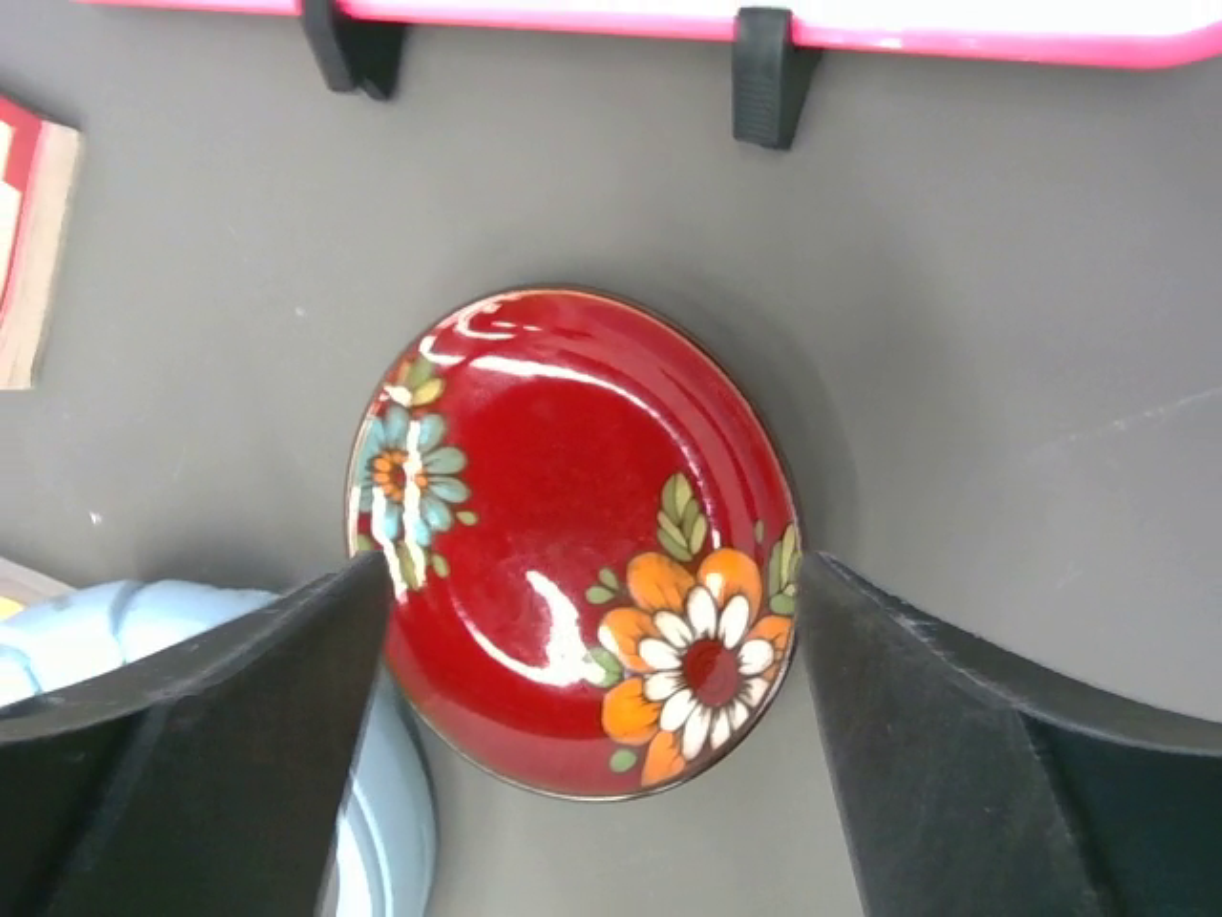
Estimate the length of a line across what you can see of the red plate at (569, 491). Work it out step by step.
True span ≈ 15.5 cm
Edges: (492, 296), (662, 787)
Span in pixels = sqrt((662 - 492)^2 + (787 - 296)^2) = 520 px
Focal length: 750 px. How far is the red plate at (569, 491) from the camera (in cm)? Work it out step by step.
Distance from the camera = focal length * true span / span in pixels = 750 * 15.5 / 520 = 22.4 cm
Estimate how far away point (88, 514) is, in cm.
35.9
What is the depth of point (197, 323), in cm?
31.4
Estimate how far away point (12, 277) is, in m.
0.34
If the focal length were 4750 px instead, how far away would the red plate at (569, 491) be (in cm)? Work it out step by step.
Distance from the camera = focal length * true span / span in pixels = 4750 * 15.5 / 520 = 141.6 cm
